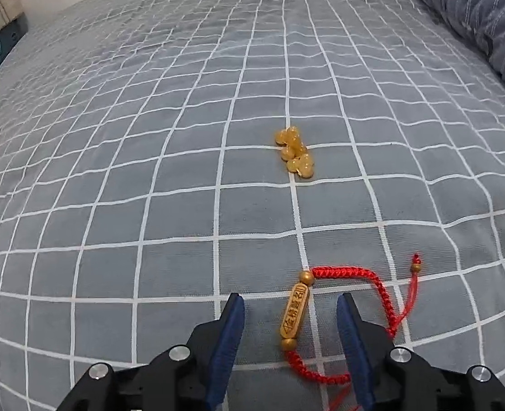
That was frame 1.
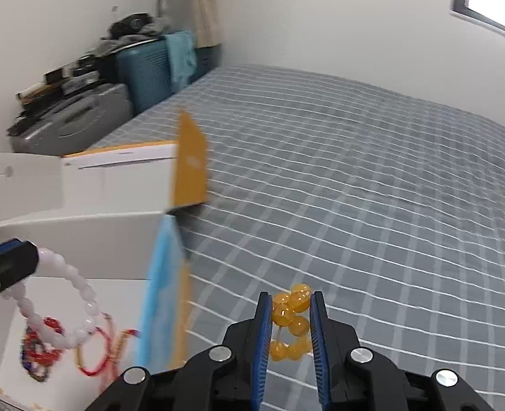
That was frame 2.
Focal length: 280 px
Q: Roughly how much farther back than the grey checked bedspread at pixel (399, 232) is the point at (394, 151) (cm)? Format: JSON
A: {"answer_cm": 22.1}
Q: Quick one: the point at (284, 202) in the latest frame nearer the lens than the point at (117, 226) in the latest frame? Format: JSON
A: {"answer": false}
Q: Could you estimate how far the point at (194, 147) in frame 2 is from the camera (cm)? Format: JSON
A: {"answer_cm": 39.7}
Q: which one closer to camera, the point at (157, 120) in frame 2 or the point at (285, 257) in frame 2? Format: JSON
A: {"answer": "point at (285, 257) in frame 2"}
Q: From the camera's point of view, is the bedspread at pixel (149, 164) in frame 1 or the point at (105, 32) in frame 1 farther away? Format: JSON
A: {"answer": "point at (105, 32) in frame 1"}
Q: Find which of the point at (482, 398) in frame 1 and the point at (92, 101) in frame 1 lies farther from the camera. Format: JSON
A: {"answer": "point at (92, 101) in frame 1"}
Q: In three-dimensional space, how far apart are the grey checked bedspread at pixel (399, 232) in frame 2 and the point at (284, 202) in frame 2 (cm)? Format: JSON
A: {"answer_cm": 21.1}
